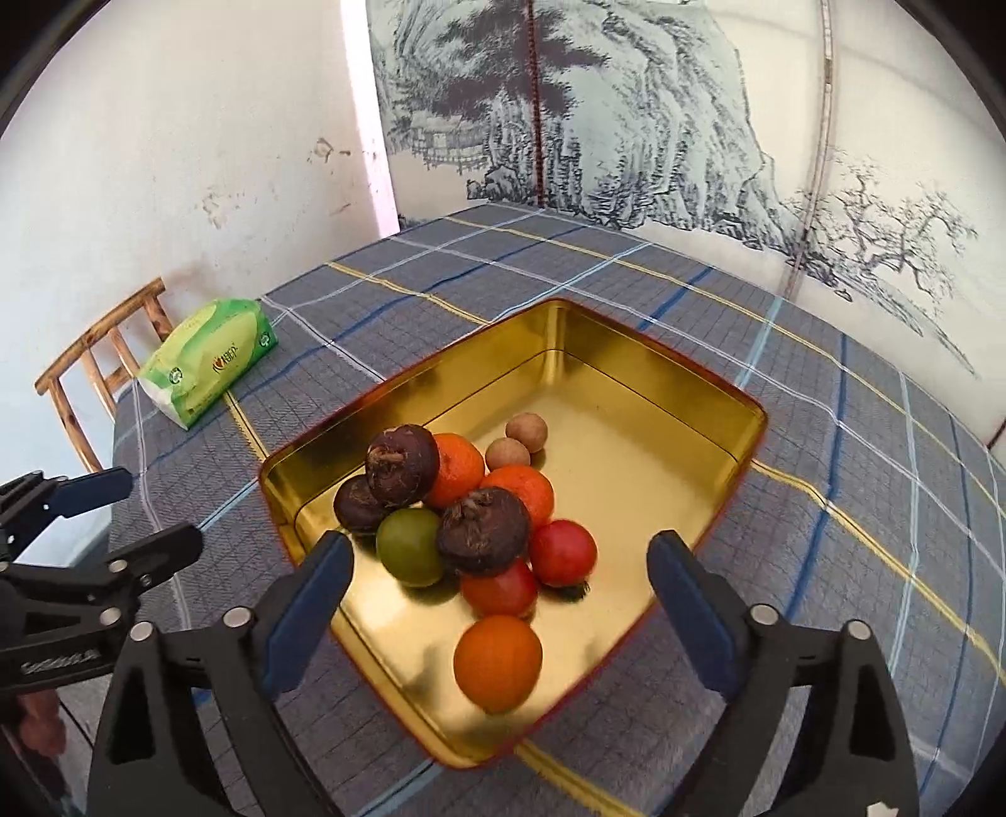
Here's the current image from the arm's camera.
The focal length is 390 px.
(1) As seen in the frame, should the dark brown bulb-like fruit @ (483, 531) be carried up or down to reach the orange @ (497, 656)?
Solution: Down
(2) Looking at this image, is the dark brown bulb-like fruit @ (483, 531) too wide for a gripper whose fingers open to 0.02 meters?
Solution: Yes
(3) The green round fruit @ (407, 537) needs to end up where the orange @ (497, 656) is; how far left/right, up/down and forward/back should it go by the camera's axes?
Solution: 0.041 meters right, 0.038 meters down and 0.037 meters back
